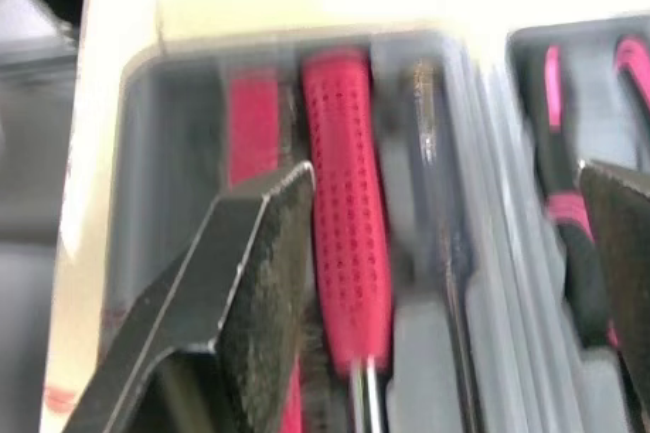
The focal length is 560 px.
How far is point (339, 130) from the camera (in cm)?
18.6
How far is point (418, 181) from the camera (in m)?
0.184
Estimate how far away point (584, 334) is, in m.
0.159
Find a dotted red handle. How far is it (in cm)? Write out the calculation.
Location: (351, 245)
Edges: (330, 54), (362, 359)
Size in pixels = sqrt((362 - 330)^2 + (359 - 54)^2) = 307 px
Physical size: about 10.1 cm
Distance from the camera = focal length * physical size / size in pixels = 560 * 10.1 / 307 = 18.4 cm
